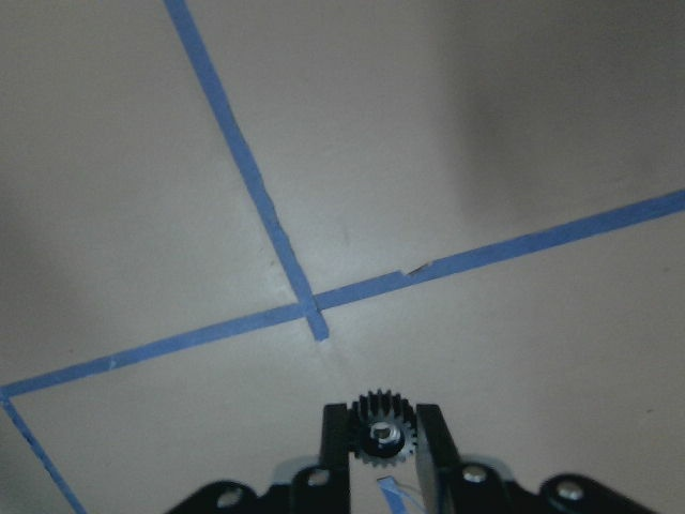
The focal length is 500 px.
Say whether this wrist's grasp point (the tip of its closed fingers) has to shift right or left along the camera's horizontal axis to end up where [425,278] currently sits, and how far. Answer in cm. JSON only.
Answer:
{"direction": "right", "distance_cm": 3.0}

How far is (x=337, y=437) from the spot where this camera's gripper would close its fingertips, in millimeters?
35

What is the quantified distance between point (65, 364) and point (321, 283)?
0.607ft

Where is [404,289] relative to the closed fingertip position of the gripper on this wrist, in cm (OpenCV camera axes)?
(1.9, -4.1, 9.9)

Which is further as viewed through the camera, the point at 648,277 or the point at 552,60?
the point at 648,277

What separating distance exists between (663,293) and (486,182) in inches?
3.95

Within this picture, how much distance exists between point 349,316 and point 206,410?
0.389 ft

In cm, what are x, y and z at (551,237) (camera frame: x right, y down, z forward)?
(9.8, -0.9, 23.6)

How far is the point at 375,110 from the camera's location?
0.752ft

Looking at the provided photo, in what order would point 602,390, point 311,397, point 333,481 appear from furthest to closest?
1. point 311,397
2. point 602,390
3. point 333,481

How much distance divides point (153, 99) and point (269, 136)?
6.1 centimetres

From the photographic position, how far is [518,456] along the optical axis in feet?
0.931

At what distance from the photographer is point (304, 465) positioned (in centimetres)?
31.4

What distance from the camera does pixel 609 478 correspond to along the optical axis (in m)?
0.278

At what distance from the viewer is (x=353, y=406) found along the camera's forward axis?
15.4cm

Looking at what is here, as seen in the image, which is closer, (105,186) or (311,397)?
(105,186)

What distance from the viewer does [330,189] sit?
0.809 feet

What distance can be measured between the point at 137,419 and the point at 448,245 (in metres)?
0.233

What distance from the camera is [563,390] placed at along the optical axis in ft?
0.865

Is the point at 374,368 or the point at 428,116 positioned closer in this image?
the point at 428,116

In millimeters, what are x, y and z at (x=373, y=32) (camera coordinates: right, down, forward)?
(12, -98, 218)

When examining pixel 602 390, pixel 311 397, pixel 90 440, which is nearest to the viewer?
pixel 602 390

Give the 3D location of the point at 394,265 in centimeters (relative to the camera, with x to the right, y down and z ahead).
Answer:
(2.5, 0.4, 25.5)

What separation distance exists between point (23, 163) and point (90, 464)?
0.213 m

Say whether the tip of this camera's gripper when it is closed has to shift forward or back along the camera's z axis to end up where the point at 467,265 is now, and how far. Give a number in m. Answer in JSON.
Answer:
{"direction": "forward", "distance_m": 0.088}

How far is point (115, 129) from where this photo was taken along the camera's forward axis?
25.6 cm

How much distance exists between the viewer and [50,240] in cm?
28.8
